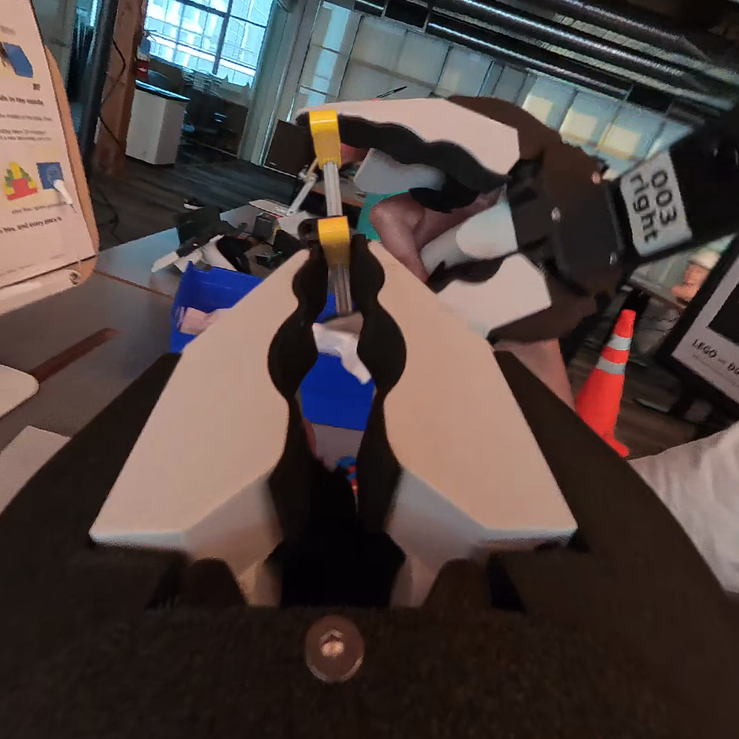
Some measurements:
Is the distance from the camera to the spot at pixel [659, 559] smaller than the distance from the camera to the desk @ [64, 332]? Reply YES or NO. YES
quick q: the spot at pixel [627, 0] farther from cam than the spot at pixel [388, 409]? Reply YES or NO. YES
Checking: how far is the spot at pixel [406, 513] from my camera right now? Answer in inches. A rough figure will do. 3
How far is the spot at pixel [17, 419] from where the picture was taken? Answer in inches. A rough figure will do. 17
